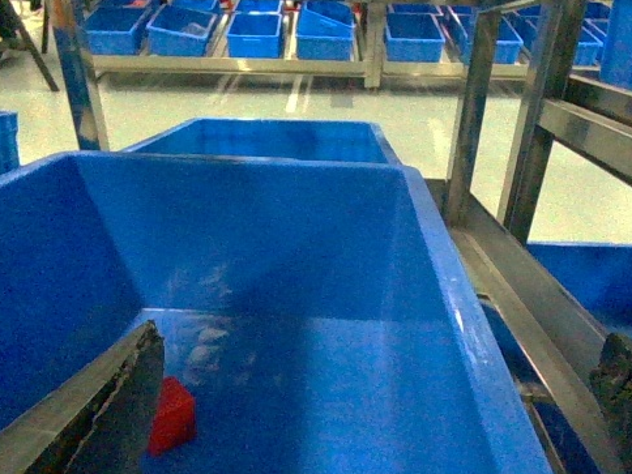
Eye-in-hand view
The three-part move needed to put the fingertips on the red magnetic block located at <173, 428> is 12.7 centimeters left, 24.8 centimeters down and 17.5 centimeters forward.
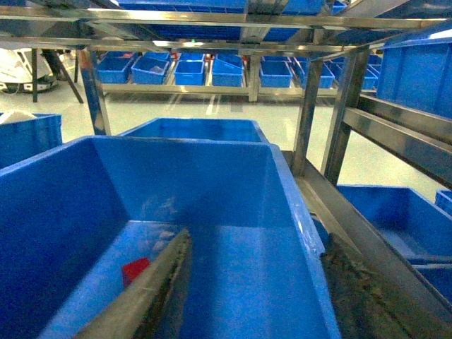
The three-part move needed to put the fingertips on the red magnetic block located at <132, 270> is 14.6 centimeters left, 23.4 centimeters down and 18.9 centimeters forward.
